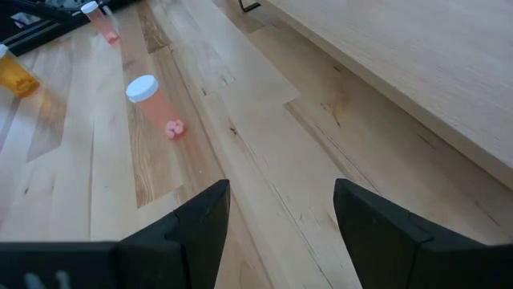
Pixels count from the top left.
**Is a gripper opening of 1 centimeter wide enough to fit around the pink bottle located at (145, 95)?**
no

**If the yellowish bottle located at (18, 80) were picked up and set down at the pink bottle located at (145, 95), which way would it have moved across the image: left or right?**
right

**If someone dragged the yellowish bottle located at (18, 80) to the pink bottle located at (145, 95), would that drag bring the object closer to the camera or farther from it?**
closer

